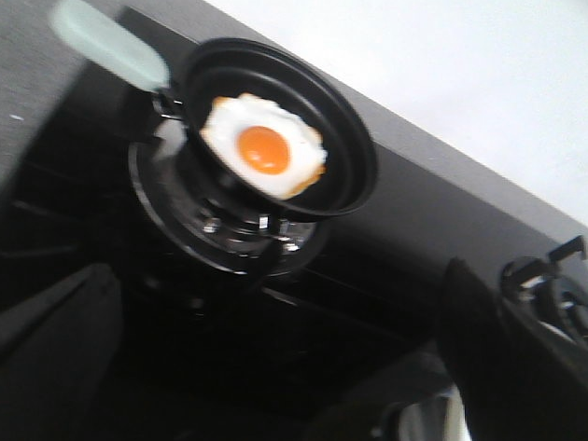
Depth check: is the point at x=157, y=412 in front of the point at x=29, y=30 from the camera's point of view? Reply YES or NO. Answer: YES
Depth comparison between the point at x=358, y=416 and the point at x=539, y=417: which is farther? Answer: the point at x=358, y=416
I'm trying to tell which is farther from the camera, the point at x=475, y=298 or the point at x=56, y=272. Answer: the point at x=56, y=272
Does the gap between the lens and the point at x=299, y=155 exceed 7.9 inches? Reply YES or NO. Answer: YES
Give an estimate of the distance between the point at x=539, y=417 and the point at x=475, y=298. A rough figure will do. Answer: roughly 1 inch
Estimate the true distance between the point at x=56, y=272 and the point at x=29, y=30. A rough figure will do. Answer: roughly 9 inches
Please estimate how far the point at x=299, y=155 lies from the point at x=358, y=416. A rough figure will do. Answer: roughly 7 inches
